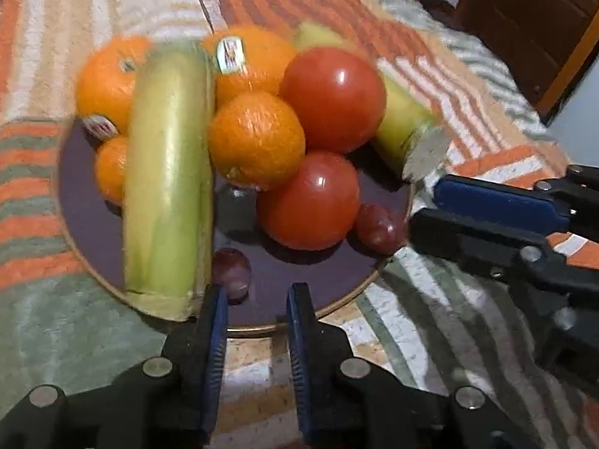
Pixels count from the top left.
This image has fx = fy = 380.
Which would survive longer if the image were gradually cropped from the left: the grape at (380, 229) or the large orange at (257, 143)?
The grape.
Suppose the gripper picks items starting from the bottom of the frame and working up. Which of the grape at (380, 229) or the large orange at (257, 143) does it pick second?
The large orange.
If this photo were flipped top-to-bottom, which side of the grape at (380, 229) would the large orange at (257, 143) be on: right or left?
Left.
